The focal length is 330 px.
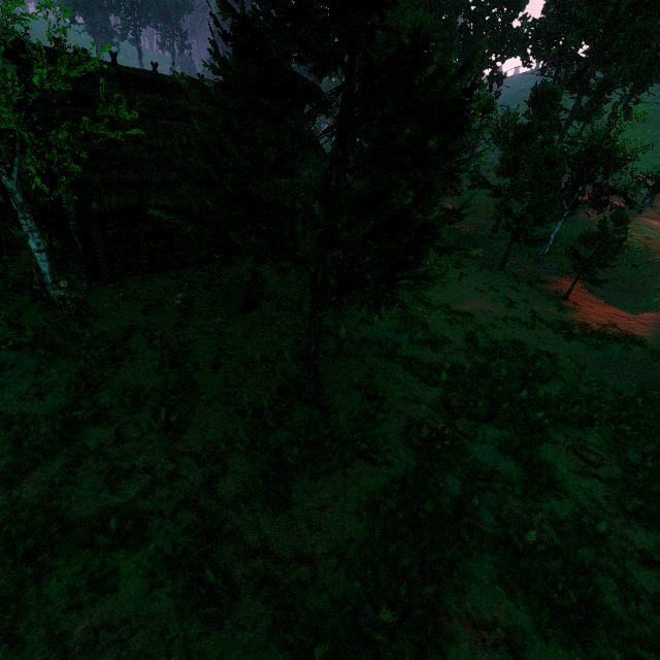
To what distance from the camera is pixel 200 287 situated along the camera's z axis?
15.3 m

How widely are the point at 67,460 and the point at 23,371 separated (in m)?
3.97

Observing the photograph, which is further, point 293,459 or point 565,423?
point 565,423

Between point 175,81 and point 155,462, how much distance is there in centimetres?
1739

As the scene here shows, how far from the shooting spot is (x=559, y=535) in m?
7.45

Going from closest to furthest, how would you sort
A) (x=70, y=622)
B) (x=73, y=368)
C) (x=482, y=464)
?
(x=70, y=622), (x=482, y=464), (x=73, y=368)

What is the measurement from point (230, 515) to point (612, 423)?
39.8 ft

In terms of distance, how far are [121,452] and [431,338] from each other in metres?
12.4

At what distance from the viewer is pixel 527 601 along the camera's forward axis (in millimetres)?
6285

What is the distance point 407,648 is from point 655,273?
32.8 m

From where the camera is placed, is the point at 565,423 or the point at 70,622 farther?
the point at 565,423

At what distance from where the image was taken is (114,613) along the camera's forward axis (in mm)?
5492

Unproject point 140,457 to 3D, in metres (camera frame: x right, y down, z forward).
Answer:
(-4.54, 3.06, 7.93)

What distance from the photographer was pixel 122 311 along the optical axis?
12.9 meters

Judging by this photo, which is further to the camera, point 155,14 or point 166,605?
point 155,14

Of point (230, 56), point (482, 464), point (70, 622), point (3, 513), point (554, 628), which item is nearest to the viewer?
point (70, 622)

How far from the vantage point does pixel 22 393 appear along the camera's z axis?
29.8 ft

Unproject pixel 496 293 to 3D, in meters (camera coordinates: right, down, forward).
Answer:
(11.17, -2.46, 22.14)

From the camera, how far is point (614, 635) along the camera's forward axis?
6.11 meters

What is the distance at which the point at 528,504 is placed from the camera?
7992 mm

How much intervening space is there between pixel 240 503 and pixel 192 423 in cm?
279

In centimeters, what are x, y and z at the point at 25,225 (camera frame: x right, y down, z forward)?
(-992, -341, 1074)

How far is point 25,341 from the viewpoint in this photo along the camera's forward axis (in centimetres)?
1052
